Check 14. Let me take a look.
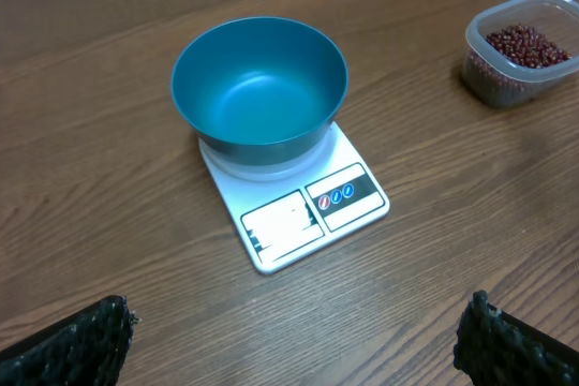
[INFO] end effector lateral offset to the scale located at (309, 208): 0.9 cm to the right
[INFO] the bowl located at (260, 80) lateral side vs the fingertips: Left
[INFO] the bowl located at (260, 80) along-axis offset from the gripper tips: 34.8 cm
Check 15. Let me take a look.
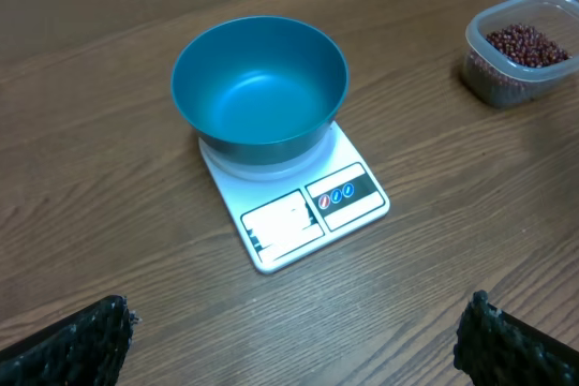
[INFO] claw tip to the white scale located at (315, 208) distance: 26.0 cm
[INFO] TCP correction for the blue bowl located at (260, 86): 4.6 cm to the left, 0.7 cm up
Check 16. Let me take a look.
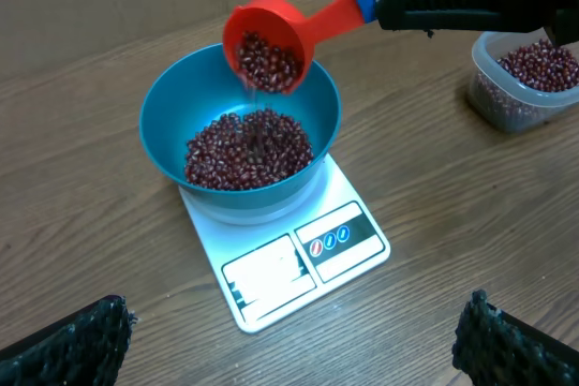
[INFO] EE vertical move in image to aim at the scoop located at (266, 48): Up
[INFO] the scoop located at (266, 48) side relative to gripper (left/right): Left
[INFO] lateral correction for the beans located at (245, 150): Left
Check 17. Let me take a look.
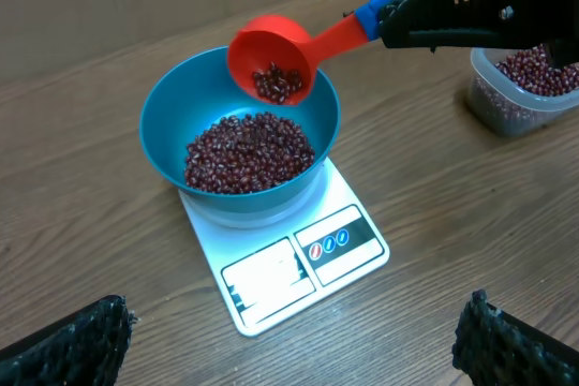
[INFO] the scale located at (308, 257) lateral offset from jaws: 0.8 cm to the right
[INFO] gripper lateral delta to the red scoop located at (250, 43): 3.4 cm to the left
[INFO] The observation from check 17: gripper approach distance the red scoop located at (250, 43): 19.0 cm
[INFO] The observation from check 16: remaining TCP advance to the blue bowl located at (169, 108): 25.2 cm
